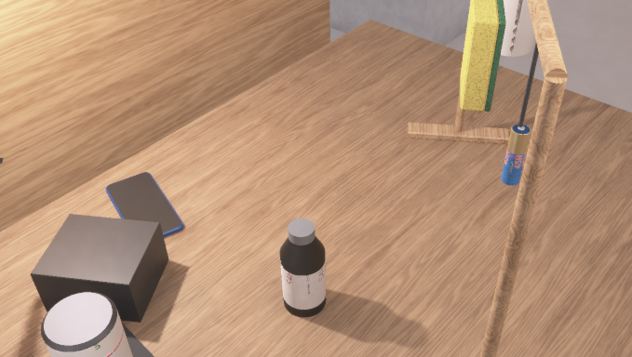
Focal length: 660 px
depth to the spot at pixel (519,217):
18 inches
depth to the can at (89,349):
25 inches
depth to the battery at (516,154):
20 inches
